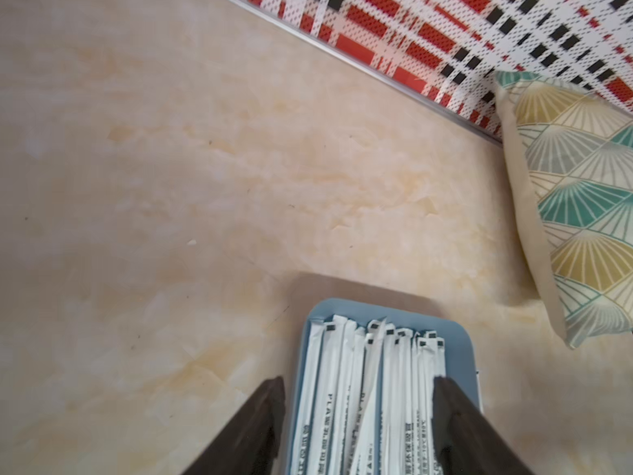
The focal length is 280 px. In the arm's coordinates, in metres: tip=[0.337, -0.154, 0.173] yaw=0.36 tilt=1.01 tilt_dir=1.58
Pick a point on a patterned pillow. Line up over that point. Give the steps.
Patterned pillow: at (622, 208)
Where the gripper would land: (261, 385)
Error right in the image ≈ 0.377 m
Error up in the image ≈ 0.180 m
Image right, in the arm's axes = (cos(yaw), sin(yaw)) = (cos(0.36), sin(0.36)) = (0.936, 0.352)
Image up, in the arm's axes = (-sin(yaw), cos(yaw)) = (-0.352, 0.936)
Move = error right * image right + error up * image up = 0.377 * (0.936, 0.352) + 0.180 * (-0.352, 0.936) = (0.290, 0.301) m
Goal = tip + move = (0.337, -0.154) + (0.290, 0.301) = (0.627, 0.147) m
Distance to move = sqrt(0.290^2 + 0.301^2) = 0.418 m
Lined up before moving (within 0.02 m)? 0.418 >= 0.02, so no
